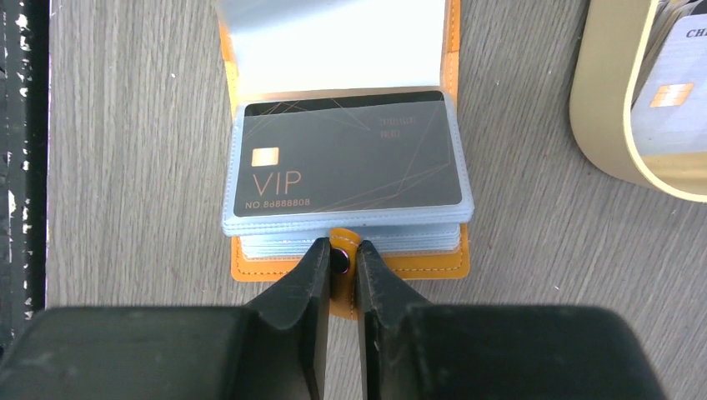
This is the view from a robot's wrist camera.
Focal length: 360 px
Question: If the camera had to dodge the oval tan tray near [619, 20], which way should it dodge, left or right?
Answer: Left.

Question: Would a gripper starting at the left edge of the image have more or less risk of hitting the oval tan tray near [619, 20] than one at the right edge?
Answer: Less.

